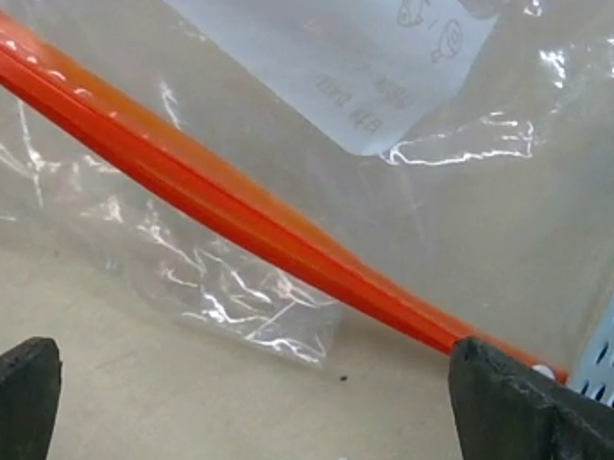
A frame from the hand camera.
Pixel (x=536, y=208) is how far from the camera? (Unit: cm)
27 cm.
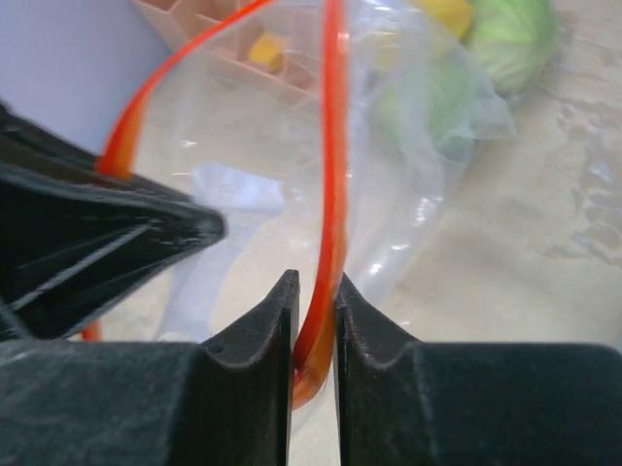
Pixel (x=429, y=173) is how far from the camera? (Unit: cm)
39 cm.
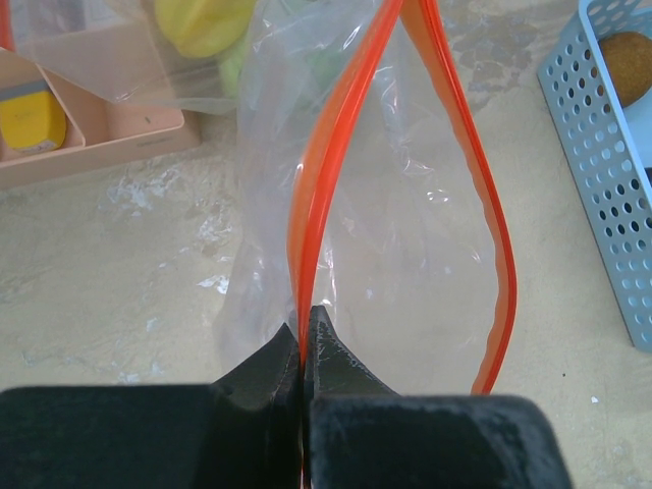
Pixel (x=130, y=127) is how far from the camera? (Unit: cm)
36 cm.
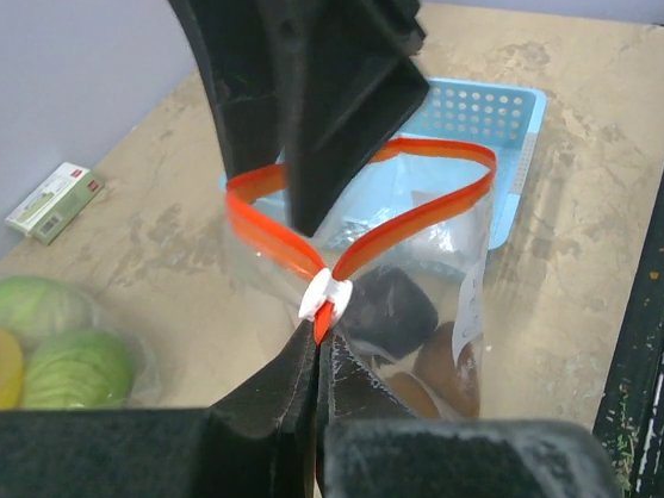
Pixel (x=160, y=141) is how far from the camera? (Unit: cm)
69 cm.
